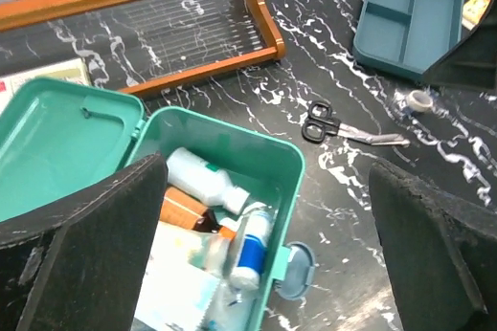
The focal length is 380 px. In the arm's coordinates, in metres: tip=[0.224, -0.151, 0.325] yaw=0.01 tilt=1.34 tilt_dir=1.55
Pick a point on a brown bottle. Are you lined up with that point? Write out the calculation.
Brown bottle: pixel (182, 210)
Spot straight below the gripper: (240, 249)
Offset right in the image ≈ -0.063 m
Offset up in the image ≈ 0.039 m
Image right, in the arm's axes = (cos(yaw), sin(yaw)) = (cos(0.01), sin(0.01)) = (1.000, 0.010)
Image up, in the arm's axes = (-sin(yaw), cos(yaw)) = (-0.010, 1.000)
Move = offset right * image right + offset up * image up = -0.063 * (1.000, 0.010) + 0.039 * (-0.010, 1.000) = (-0.063, 0.038) m
Target = tip + move = (0.224, -0.151) + (-0.063, 0.038) = (0.161, -0.113) m
Distance to move = sqrt((-0.063)^2 + 0.038^2) = 0.074 m
Lined up (within 0.02 m)? 0.074 >= 0.02, so no
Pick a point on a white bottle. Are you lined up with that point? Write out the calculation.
White bottle: pixel (192, 174)
Spot straight below the gripper: (240, 249)
Offset right in the image ≈ -0.055 m
Offset up in the image ≈ 0.080 m
Image right, in the arm's axes = (cos(yaw), sin(yaw)) = (cos(0.01), sin(0.01)) = (1.000, 0.010)
Image up, in the arm's axes = (-sin(yaw), cos(yaw)) = (-0.010, 1.000)
Move = offset right * image right + offset up * image up = -0.055 * (1.000, 0.010) + 0.080 * (-0.010, 1.000) = (-0.056, 0.079) m
Target = tip + move = (0.224, -0.151) + (-0.056, 0.079) = (0.168, -0.072) m
Distance to move = sqrt((-0.056)^2 + 0.079^2) = 0.097 m
Lined up (within 0.02 m)? 0.097 >= 0.02, so no
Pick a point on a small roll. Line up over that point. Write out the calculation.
Small roll: pixel (420, 102)
Spot straight below the gripper: (240, 249)
Offset right in the image ≈ 0.245 m
Offset up in the image ≈ 0.202 m
Image right, in the arm's axes = (cos(yaw), sin(yaw)) = (cos(0.01), sin(0.01)) = (1.000, 0.010)
Image up, in the arm's axes = (-sin(yaw), cos(yaw)) = (-0.010, 1.000)
Move = offset right * image right + offset up * image up = 0.245 * (1.000, 0.010) + 0.202 * (-0.010, 1.000) = (0.243, 0.204) m
Target = tip + move = (0.224, -0.151) + (0.243, 0.204) = (0.467, 0.053) m
Distance to move = sqrt(0.243^2 + 0.204^2) = 0.317 m
Lined up already (within 0.02 m)? 0.317 >= 0.02, so no
